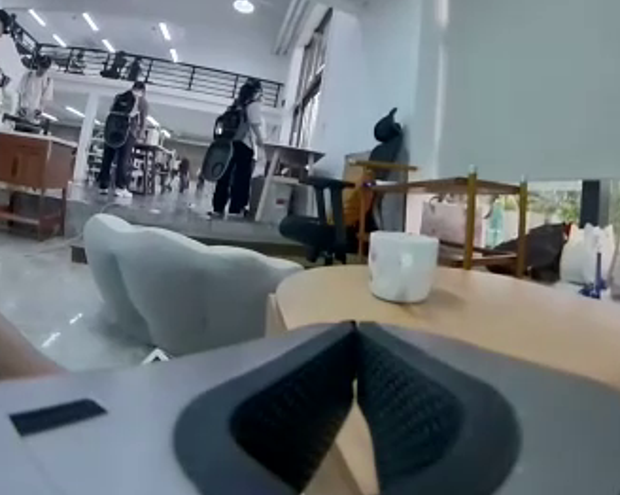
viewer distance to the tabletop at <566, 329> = 0.279 metres.
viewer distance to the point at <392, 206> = 1.659 metres.
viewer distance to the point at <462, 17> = 1.294 metres.
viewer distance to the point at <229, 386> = 0.078 metres.
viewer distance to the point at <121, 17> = 5.208 metres.
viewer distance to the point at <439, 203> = 1.325 metres.
